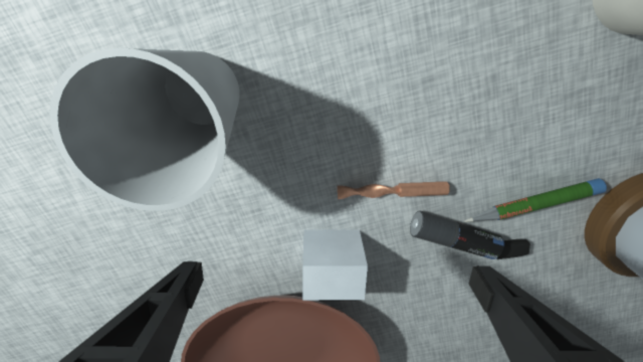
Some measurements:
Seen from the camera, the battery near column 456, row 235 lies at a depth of 274 mm.
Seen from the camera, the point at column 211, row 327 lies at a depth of 306 mm.
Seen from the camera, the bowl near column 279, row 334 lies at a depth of 334 mm.
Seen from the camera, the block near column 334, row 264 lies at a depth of 251 mm.
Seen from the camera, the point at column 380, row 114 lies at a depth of 252 mm.
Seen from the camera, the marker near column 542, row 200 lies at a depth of 274 mm.
